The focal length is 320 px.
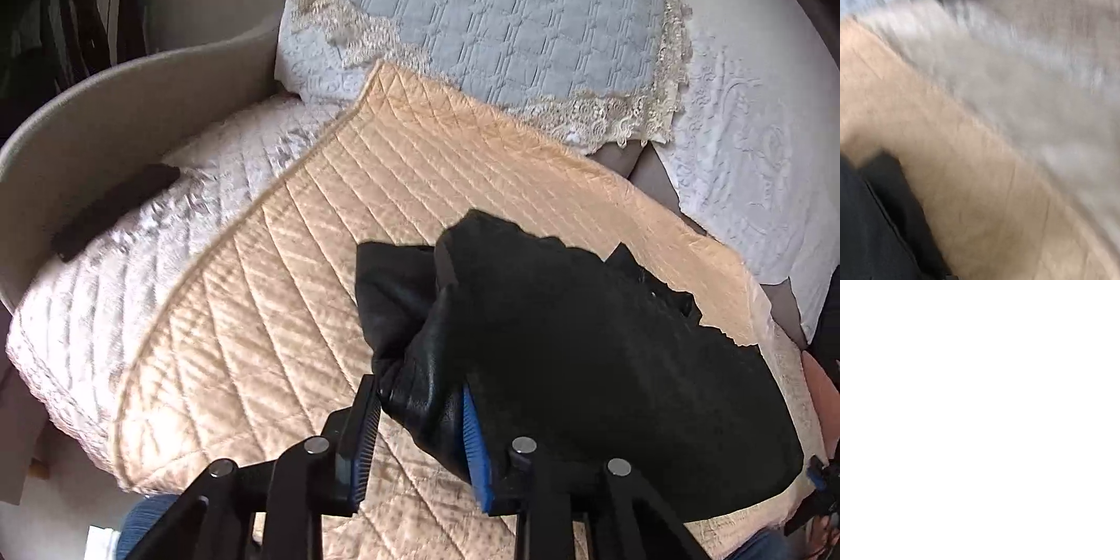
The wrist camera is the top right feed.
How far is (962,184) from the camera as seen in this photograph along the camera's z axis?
24.4 cm

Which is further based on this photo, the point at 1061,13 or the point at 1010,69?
the point at 1061,13

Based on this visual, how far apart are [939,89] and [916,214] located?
17.8 cm

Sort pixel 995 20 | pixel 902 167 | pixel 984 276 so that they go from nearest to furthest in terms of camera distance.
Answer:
pixel 984 276 → pixel 902 167 → pixel 995 20

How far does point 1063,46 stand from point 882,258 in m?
0.324

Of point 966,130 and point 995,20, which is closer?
point 966,130

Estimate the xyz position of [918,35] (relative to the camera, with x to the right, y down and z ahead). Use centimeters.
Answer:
(-8.4, -15.9, 45.7)

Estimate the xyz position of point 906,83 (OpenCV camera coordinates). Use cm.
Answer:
(-8.8, -7.3, 38.8)

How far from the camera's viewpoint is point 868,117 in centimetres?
35.6

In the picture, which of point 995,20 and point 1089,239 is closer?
point 1089,239

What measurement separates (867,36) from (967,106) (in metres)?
0.252

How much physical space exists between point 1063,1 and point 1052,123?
34.2cm

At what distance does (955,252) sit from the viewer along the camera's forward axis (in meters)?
0.203

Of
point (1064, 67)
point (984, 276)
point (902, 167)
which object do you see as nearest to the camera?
point (984, 276)

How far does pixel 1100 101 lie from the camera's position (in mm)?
290

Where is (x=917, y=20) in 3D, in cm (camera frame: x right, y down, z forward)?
(-8.4, -18.4, 45.6)

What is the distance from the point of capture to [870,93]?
15.55 inches

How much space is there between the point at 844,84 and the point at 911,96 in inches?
5.36

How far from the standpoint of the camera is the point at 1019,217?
211mm

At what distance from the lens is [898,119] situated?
0.334 m

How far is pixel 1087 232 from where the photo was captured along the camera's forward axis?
7.65 inches

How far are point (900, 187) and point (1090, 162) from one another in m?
0.146

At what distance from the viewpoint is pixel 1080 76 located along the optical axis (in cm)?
32.6
